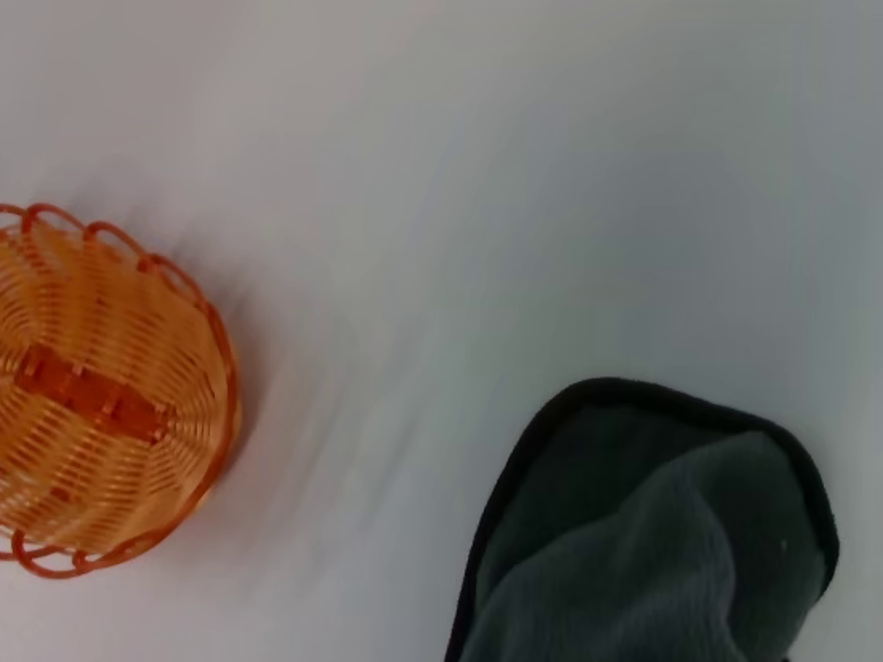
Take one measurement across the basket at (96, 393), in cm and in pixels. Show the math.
Real size: about 12.9 cm
Opposite edges: (96, 223), (96, 568)
Size in pixels = 568 - 223 = 345 px
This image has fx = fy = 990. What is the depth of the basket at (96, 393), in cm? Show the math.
Depth = focal length * real size / size in pixels = 990 * 12.9 / 345 = 37.0 cm
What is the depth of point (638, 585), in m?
0.273
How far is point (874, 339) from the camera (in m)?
0.340
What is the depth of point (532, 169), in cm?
35.9
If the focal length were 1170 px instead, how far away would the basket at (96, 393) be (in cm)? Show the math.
Depth = focal length * real size / size in pixels = 1170 * 12.9 / 345 = 43.7 cm
